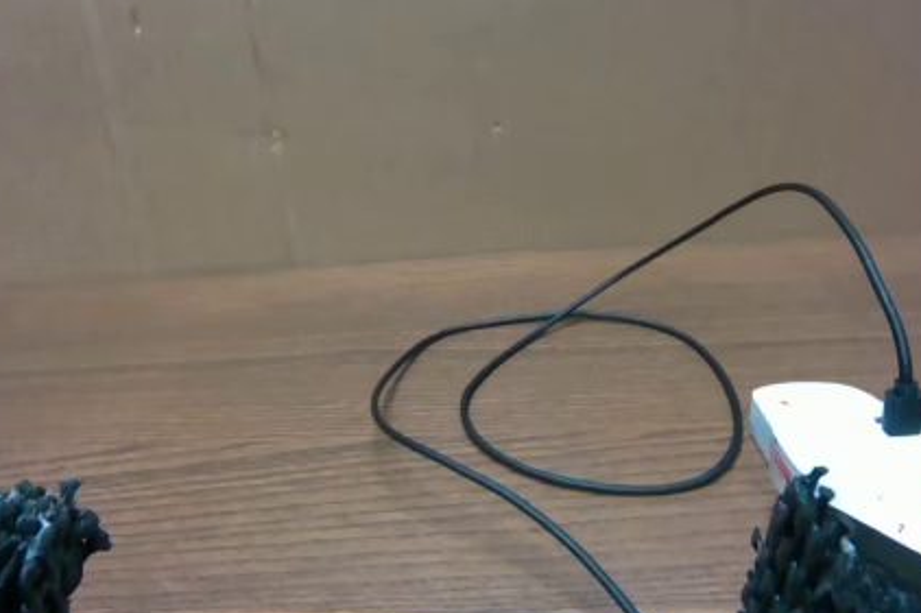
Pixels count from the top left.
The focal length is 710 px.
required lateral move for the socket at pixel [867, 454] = Right
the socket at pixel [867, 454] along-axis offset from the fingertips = 15 cm
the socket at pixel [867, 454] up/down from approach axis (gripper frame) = 11 cm down
